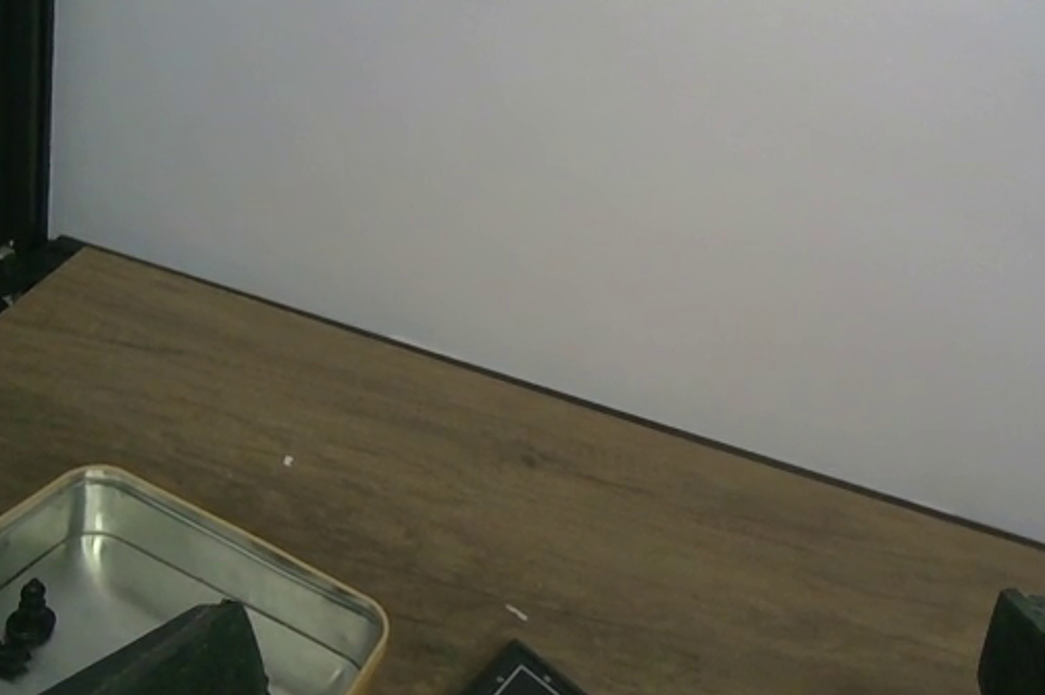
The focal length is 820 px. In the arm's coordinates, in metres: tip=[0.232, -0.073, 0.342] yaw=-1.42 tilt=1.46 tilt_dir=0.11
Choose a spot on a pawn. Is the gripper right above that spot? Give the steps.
Pawn: at (30, 627)
Where the gripper would land: below the picture
Offset right in the picture: about -0.174 m
Offset up in the picture: about 0.195 m
Picture right, in the arm's axes = (cos(yaw), sin(yaw)) = (cos(-1.42), sin(-1.42)) = (0.150, -0.989)
Picture up, in the arm's axes = (-sin(yaw), cos(yaw)) = (0.989, 0.150)
Move = offset right * picture right + offset up * picture up = -0.174 * (0.150, -0.989) + 0.195 * (0.989, 0.150) = (0.167, 0.201) m
New position = tip + move = (0.232, -0.073) + (0.167, 0.201) = (0.399, 0.128) m
Length of the move = sqrt(0.167^2 + 0.201^2) = 0.261 m
Lined up (within 0.02 m)? 0.261 >= 0.02, so no
